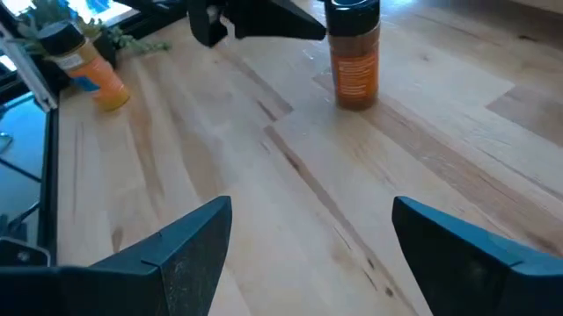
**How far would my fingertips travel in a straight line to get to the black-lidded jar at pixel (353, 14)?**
I'd put it at 17.4 centimetres.

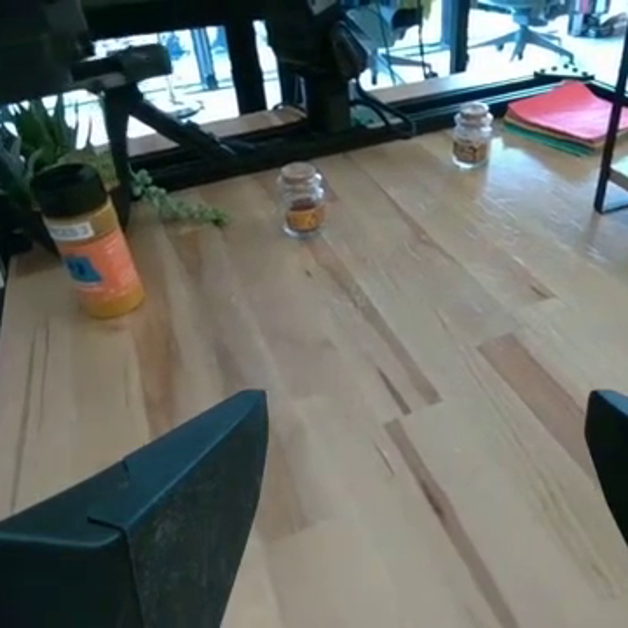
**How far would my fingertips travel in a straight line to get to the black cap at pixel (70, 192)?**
I'd put it at 36.8 centimetres.

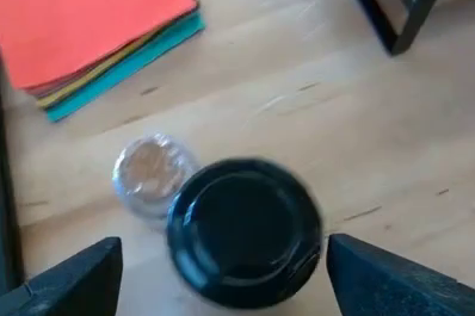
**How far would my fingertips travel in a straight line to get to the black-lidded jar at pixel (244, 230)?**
I'd put it at 1.0 centimetres.

